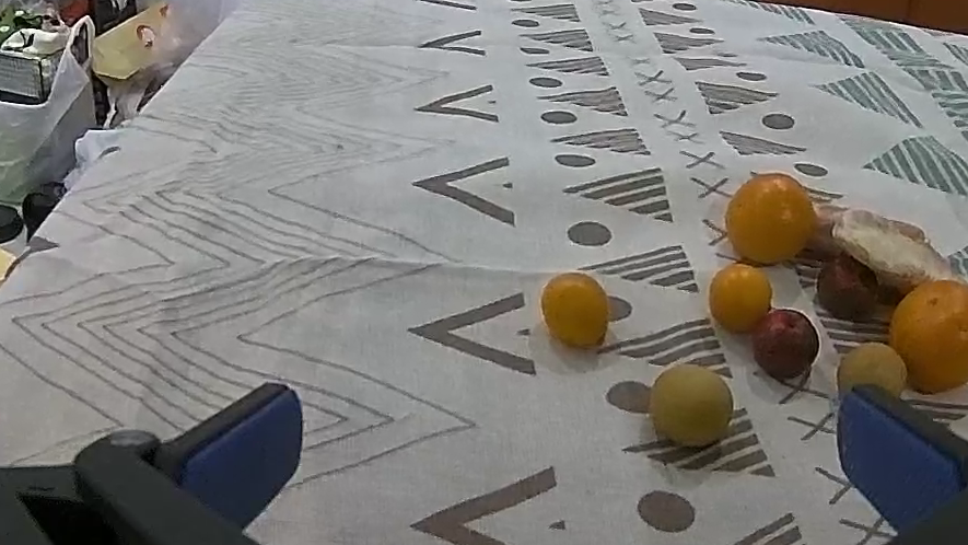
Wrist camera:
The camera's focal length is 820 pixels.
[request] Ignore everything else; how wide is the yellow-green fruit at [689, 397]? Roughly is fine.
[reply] Approximately 3 centimetres.
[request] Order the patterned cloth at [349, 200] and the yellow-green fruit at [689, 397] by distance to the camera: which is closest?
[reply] The yellow-green fruit.
